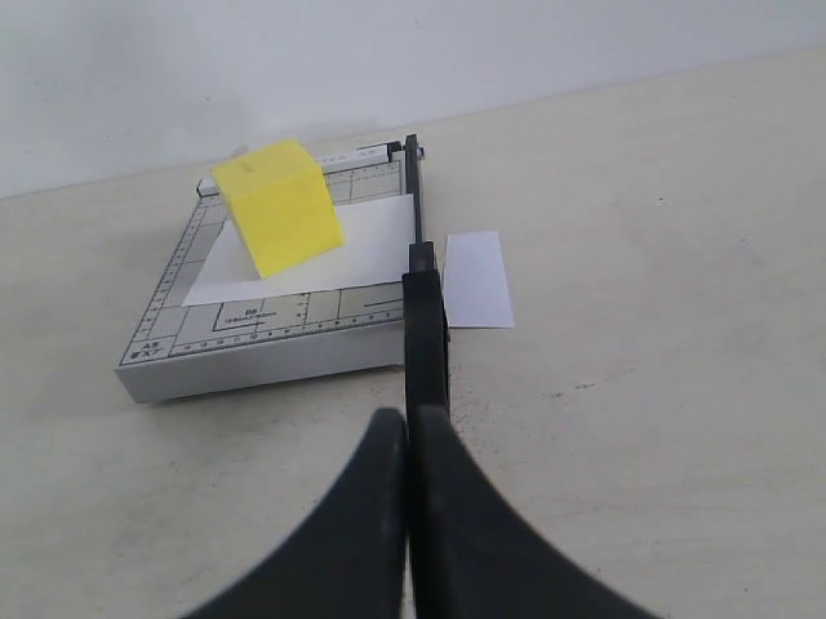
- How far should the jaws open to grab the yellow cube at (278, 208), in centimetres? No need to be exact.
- 6cm
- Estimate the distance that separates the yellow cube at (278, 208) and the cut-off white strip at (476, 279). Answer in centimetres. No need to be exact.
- 14cm
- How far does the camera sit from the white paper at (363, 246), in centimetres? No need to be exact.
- 42cm
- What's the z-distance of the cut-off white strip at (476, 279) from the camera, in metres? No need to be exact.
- 0.43m
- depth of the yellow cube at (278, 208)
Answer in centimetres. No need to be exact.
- 40cm
